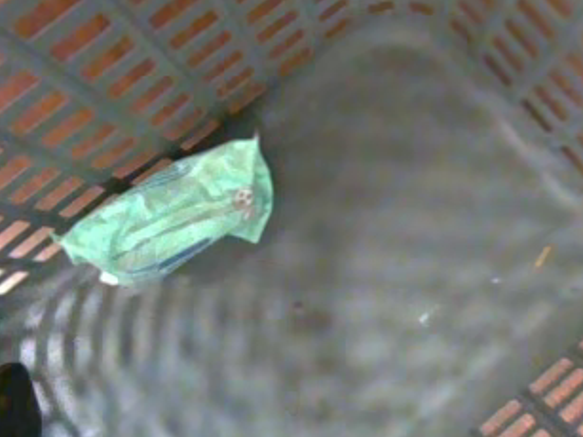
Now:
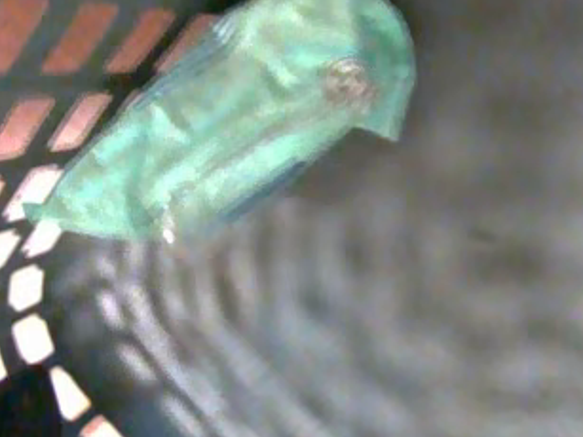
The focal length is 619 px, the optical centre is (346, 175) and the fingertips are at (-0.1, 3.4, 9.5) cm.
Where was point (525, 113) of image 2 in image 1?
[328, 238]
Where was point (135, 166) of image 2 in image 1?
[120, 224]
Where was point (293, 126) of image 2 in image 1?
[212, 216]
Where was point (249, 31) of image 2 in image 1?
[198, 166]
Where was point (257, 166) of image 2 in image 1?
[186, 235]
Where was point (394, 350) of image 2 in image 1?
[235, 382]
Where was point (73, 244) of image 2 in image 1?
[18, 295]
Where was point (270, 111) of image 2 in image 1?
[202, 206]
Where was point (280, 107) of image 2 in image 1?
[208, 204]
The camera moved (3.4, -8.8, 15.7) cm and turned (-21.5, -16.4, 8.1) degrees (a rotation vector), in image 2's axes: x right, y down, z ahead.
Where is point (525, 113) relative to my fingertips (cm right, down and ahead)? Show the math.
Match in image 1: (328, 238)
Lens distortion: small
With the camera's turn undone = (328, 238) rotated by (21.5, 16.4, -8.1) degrees = (505, -13)
Shift in y = -13 − 113 = -126 px
Pixels from centre = -13 − 175 = -188 px
Depth = (focal length × move down − pixels from centre × move ahead) ÷ shift = (619 × (-8.8) − (-188) × 15.7) ÷ (-126) = (-5447.2 − (-2951.6)) ÷ (-126) = -2495.6 ÷ (-126) = 19.8 cm
Right of the camera = (x − centre x) × depth ÷ focal length = (525 − 346) × 19.8 ÷ 619 = 5.7 cm
Down from the camera = (y − centre y) × depth ÷ focal length = (113 − 175) × 19.8 ÷ 619 = -2.0 cm
Offset = (right, down, depth) − fingertips = (5.7, -2.0, 19.8) − (-0.1, 3.4, 9.5) = (5.8, -5.4, 10.3) cm
Between the fingers? no
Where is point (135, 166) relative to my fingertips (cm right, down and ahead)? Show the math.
Match in image 1: (120, 224)
Lens distortion: small
With the camera's turn undone = (120, 224) rotated by (21.5, 16.4, -8.1) degrees = (296, 8)
Shift in x = 296 − 135 = 161 px
Pixels from centre = 296 − 346 = -50 px
Depth = (focal length × move right − pixels from centre × move ahead) ÷ shift = (619 × 3.4 − (-50) × 15.7) ÷ 161 = (2104.6 − (-785)) ÷ 161 = 2889.6 ÷ 161 = 17.9 cm
Right of the camera = (x − centre x) × depth ÷ focal length = (135 − 346) × 17.9 ÷ 619 = -6.1 cm
Down from the camera = (y − centre y) × depth ÷ focal length = (166 − 175) × 17.9 ÷ 619 = -0.3 cm
Offset = (right, down, depth) − fingertips = (-6.1, -0.3, 17.9) − (-0.1, 3.4, 9.5) = (-6.0, -3.7, 8.4) cm
Between the fingers? no
